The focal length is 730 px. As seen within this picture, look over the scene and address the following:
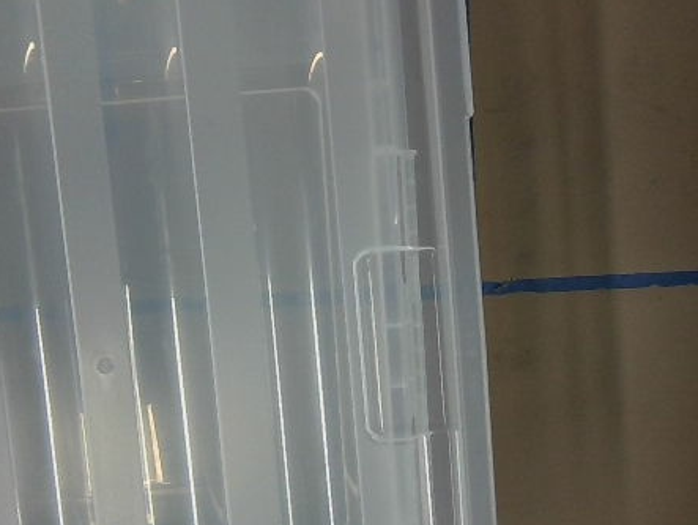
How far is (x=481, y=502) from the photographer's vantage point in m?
0.335

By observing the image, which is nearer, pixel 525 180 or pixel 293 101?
pixel 293 101

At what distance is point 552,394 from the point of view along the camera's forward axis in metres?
0.502

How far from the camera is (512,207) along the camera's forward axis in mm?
495

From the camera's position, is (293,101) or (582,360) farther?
(582,360)

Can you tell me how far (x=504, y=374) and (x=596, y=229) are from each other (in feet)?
0.384

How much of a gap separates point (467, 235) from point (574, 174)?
0.645 feet

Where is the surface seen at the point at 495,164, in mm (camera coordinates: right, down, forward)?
(99, -66, 494)

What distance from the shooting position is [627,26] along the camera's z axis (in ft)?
1.589

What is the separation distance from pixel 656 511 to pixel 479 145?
0.284m

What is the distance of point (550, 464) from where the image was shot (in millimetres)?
504

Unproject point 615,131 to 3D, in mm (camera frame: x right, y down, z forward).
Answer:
(179, -88, 489)

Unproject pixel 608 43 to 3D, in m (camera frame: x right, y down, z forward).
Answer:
(0.173, -0.145, 0.486)

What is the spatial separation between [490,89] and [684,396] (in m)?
0.250

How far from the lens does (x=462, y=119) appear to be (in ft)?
1.071

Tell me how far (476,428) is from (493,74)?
258 mm

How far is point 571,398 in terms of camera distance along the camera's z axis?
50.1cm

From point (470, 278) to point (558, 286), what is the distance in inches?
7.44

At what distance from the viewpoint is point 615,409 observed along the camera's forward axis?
0.500 meters

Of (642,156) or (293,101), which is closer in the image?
(293,101)

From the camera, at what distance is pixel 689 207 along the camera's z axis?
489 mm
